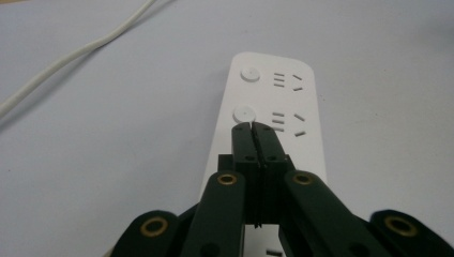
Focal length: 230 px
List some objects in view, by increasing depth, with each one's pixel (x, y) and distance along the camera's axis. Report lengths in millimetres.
- white cable: [10, 103], 165 mm
- white power strip: [280, 93], 168 mm

